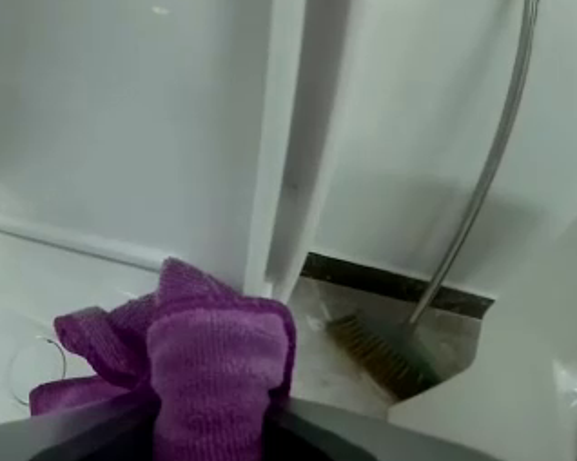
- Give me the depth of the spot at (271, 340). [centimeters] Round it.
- Around 9 centimeters
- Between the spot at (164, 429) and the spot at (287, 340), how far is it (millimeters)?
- Around 53 millimeters
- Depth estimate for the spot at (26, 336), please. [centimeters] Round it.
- Around 8 centimeters
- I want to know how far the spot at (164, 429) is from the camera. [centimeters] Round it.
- Around 7 centimeters
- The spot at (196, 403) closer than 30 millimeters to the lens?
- No
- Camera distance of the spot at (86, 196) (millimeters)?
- Around 104 millimeters
